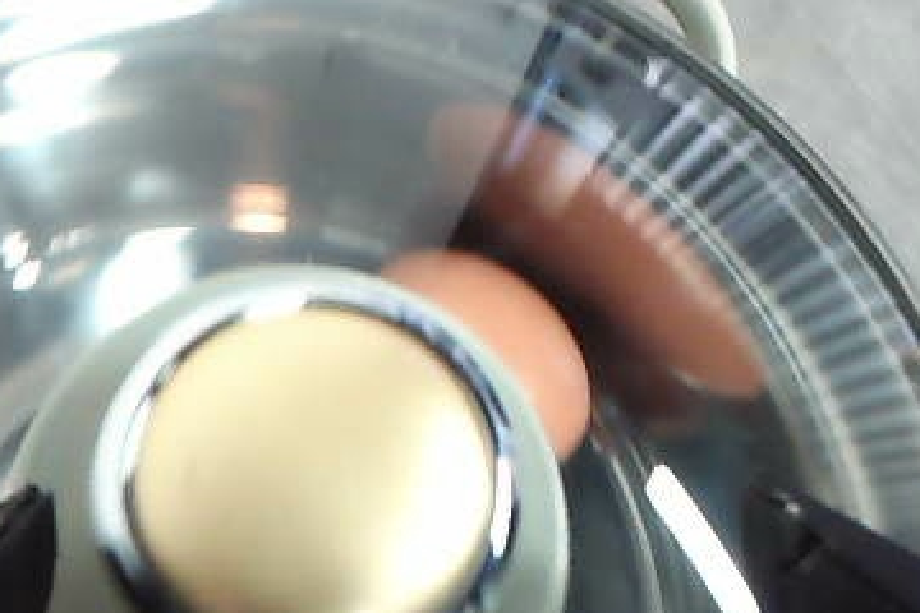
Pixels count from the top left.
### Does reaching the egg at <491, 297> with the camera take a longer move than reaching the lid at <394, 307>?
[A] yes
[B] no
A

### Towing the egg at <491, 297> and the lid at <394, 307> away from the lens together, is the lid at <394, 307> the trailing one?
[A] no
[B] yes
B

